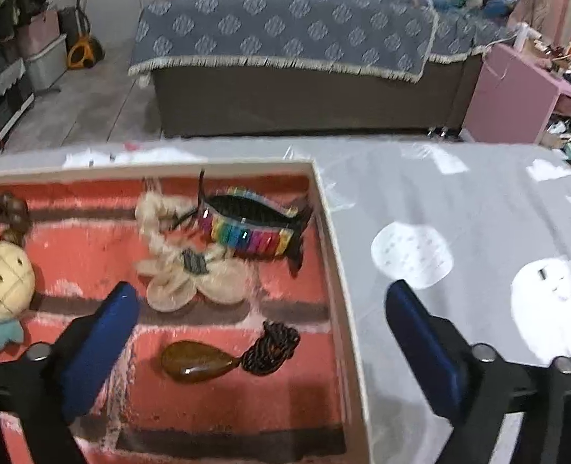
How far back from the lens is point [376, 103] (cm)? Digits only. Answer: 149.6
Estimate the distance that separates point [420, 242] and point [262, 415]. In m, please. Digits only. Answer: 0.158
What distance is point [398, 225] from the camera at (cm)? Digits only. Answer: 23.8
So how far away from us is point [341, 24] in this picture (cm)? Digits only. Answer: 115.4
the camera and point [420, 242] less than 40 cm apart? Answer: yes
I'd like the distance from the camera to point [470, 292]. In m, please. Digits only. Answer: 0.198
